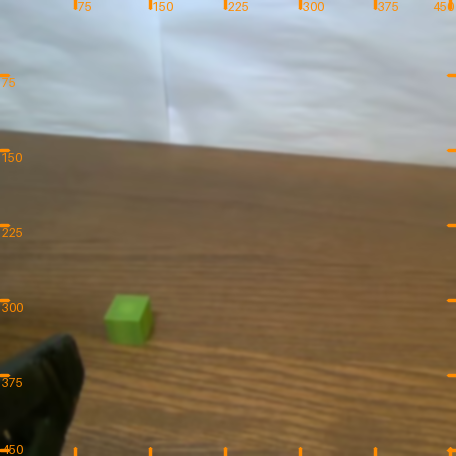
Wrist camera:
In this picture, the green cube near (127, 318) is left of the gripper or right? left
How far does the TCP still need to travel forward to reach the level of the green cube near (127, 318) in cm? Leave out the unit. 16.3
